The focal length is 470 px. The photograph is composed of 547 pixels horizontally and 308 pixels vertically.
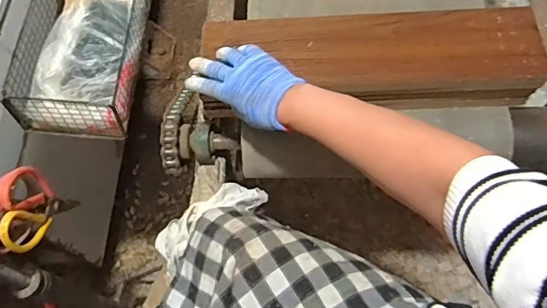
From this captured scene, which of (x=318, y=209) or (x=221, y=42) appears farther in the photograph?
(x=318, y=209)

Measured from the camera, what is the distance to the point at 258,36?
0.670m

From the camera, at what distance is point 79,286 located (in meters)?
1.259

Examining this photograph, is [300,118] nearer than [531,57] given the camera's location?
Yes

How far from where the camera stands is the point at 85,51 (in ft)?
2.152

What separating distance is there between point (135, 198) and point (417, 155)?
3.632ft

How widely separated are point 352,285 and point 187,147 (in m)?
0.332

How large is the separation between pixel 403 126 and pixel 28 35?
0.482 m

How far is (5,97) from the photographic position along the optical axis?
0.555 meters

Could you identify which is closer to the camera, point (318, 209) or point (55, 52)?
point (55, 52)

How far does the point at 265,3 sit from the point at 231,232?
1.296 ft

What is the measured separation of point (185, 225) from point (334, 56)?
0.337 m

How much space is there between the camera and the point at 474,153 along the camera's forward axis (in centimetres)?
41.4

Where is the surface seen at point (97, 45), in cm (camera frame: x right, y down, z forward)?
(-24.7, -15.2, 65.6)

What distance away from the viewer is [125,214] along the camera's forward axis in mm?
1370

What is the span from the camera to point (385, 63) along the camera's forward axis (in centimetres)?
65.7

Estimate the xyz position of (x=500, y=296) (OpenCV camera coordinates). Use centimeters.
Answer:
(14.9, 9.4, 31.0)

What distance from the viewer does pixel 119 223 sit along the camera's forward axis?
4.469 ft

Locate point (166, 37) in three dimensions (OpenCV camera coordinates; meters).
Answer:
(-0.351, -0.380, 1.533)

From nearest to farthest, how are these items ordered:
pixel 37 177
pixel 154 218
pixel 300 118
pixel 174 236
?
pixel 300 118, pixel 37 177, pixel 174 236, pixel 154 218

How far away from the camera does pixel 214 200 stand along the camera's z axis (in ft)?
2.389

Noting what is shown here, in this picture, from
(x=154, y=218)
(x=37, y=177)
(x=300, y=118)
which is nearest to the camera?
(x=300, y=118)

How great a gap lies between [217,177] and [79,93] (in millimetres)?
248
